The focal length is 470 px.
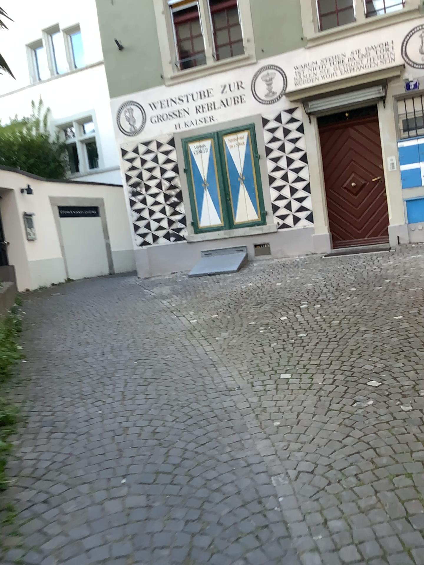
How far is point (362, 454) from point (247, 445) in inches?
23.0

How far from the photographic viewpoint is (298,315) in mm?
4938

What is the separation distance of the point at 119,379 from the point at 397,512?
7.54 ft

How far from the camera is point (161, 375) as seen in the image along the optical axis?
3.67 metres

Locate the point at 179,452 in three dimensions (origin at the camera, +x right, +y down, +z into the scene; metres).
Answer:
(-0.17, 0.92, 2.46)

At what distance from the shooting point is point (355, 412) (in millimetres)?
2646

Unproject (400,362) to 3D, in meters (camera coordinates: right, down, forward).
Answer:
(1.29, 0.59, 3.22)

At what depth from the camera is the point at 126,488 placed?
7.14 ft

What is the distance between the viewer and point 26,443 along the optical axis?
2650mm

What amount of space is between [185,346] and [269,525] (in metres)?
2.64

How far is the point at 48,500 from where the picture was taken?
6.90 ft

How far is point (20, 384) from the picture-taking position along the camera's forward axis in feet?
11.9

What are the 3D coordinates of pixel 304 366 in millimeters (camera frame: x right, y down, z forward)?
(694, 667, 3482)

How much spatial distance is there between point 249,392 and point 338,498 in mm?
1255

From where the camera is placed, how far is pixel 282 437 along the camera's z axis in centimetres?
253

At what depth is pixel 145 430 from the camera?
2738 millimetres
